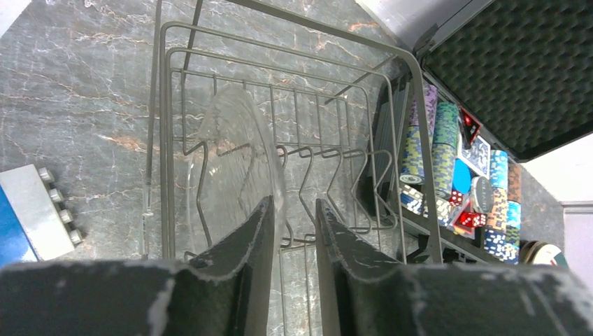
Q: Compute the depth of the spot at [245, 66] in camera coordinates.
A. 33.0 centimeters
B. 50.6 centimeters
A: A.
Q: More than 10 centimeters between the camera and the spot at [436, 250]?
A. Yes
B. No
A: A.
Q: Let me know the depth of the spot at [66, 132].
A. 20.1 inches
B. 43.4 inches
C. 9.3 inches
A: C.
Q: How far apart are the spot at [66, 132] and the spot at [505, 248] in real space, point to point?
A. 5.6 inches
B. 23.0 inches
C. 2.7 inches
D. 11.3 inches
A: B.
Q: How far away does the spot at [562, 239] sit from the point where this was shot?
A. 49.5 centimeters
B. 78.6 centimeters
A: B.
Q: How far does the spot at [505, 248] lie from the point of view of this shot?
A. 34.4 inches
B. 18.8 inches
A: B.
